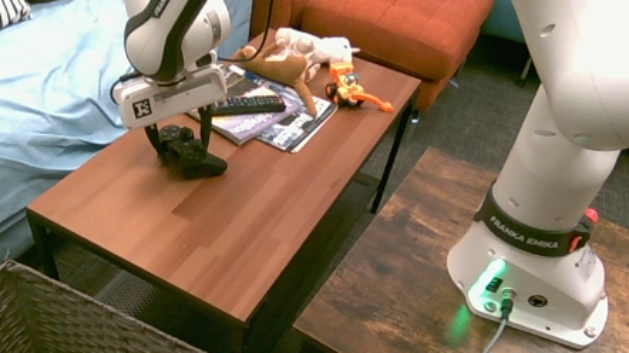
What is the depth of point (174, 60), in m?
0.79
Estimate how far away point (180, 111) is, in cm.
101.3
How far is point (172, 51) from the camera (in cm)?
77.4
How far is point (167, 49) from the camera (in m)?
0.77
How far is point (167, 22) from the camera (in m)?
0.75
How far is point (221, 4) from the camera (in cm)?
84.3
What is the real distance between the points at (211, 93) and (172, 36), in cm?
26.4
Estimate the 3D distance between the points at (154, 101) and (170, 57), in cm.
20.9
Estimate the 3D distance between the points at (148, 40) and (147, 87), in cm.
18.9
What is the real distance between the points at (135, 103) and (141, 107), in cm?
1.2
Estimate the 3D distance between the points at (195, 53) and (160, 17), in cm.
8.6
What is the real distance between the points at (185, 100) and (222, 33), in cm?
17.5
